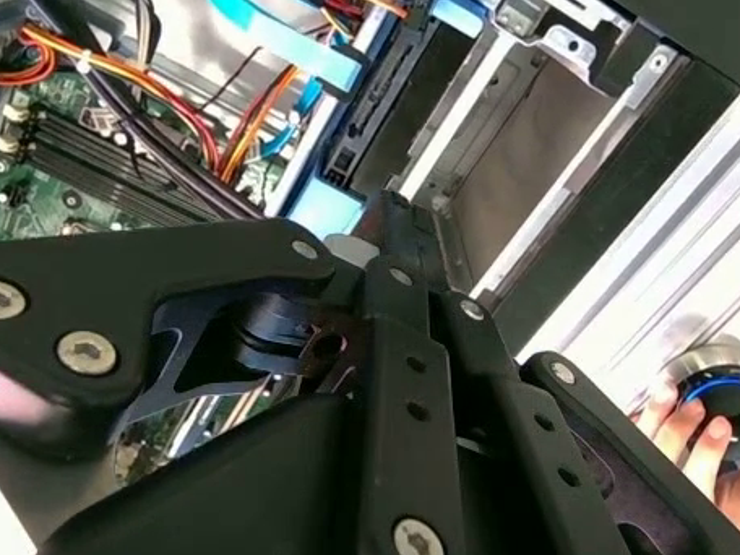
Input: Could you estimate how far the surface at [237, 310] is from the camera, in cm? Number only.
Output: 11.2
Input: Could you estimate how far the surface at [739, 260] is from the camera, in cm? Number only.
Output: 41.5
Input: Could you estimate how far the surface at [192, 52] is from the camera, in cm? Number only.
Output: 35.3
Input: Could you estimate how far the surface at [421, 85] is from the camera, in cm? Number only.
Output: 21.1
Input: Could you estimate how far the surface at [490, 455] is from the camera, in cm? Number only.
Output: 9.5
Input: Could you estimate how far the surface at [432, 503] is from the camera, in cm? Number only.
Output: 7.1
